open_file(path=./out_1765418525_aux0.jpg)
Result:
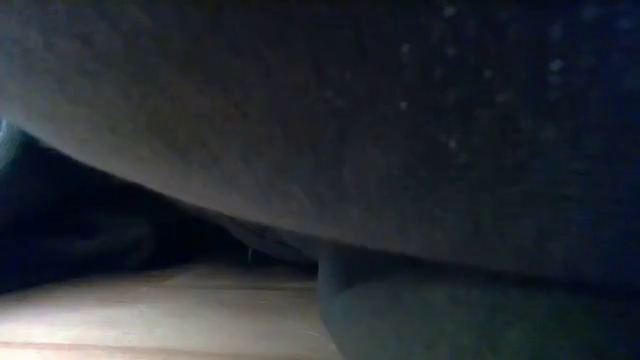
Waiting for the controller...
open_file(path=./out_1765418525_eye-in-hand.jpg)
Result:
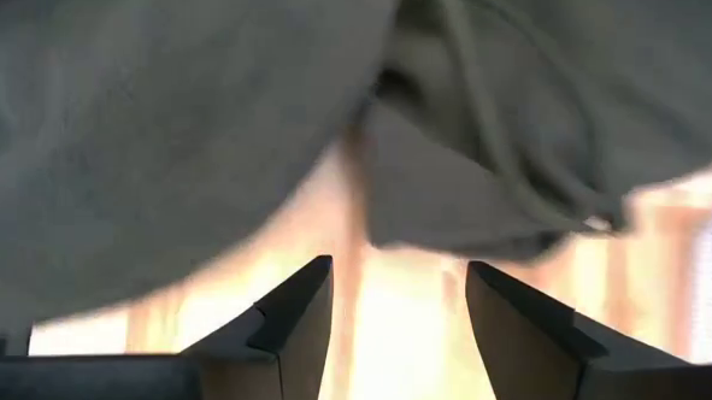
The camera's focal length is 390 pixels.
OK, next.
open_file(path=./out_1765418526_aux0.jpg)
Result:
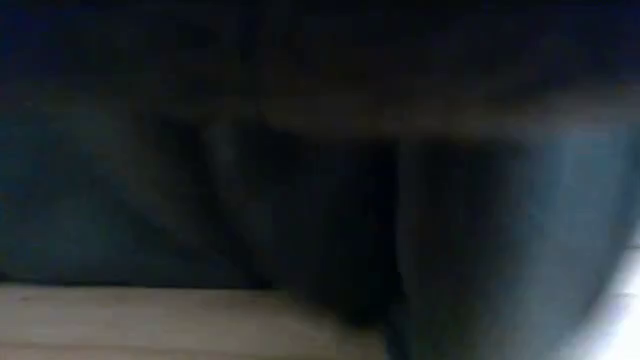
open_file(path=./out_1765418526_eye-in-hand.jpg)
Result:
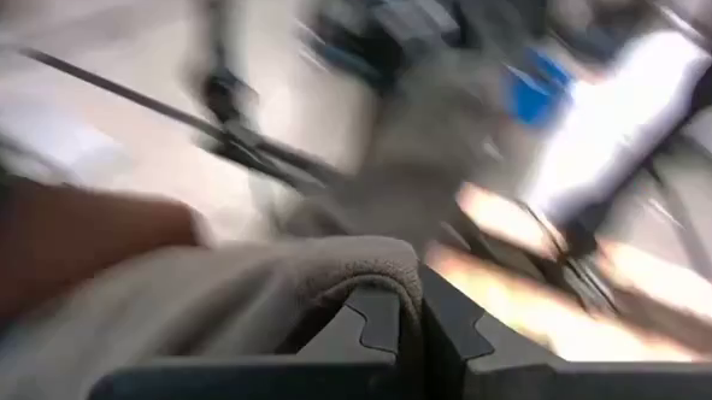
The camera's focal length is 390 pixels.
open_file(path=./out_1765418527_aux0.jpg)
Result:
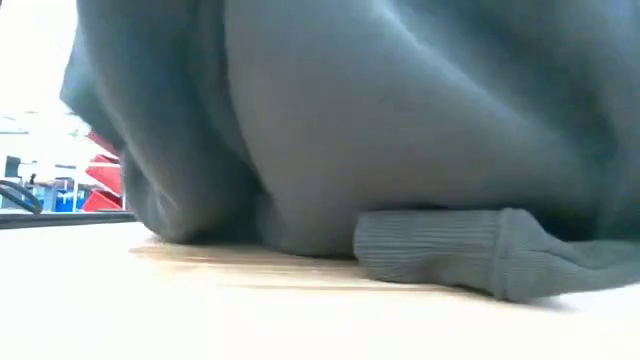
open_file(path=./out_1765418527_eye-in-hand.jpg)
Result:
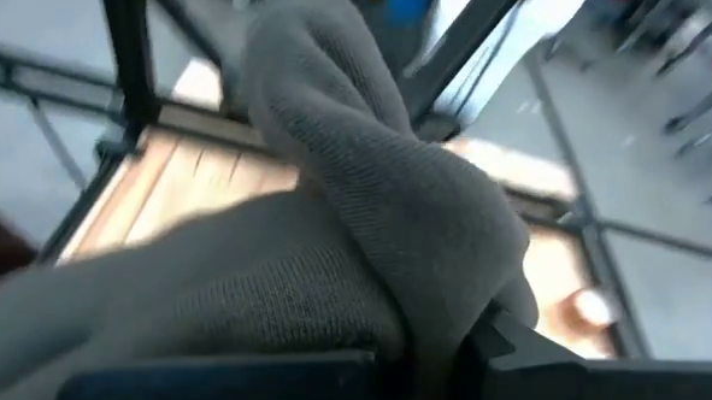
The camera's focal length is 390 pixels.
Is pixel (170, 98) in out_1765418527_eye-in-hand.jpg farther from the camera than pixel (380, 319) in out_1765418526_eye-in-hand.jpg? yep
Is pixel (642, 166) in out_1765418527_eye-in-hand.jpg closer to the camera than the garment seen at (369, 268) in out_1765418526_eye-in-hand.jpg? nope
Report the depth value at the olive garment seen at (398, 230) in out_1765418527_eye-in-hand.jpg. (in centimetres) 7.1
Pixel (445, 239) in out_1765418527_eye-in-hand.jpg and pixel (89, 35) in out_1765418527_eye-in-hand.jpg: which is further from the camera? pixel (89, 35) in out_1765418527_eye-in-hand.jpg
